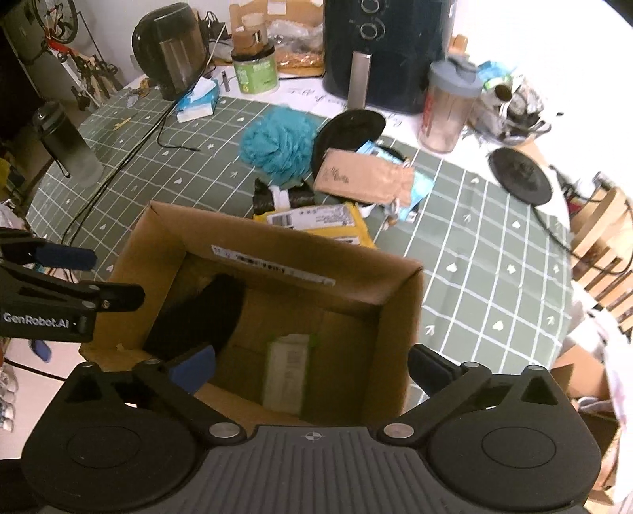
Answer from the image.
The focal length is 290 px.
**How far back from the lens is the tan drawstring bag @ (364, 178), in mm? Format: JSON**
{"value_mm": 366}

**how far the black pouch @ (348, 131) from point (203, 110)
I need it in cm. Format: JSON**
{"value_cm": 36.6}

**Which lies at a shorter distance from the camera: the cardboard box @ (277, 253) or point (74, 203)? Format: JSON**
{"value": "cardboard box @ (277, 253)"}

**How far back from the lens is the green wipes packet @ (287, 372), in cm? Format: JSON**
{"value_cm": 32.2}

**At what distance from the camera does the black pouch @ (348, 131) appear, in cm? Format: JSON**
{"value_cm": 40.2}

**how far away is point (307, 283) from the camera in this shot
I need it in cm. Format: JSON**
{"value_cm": 29.1}

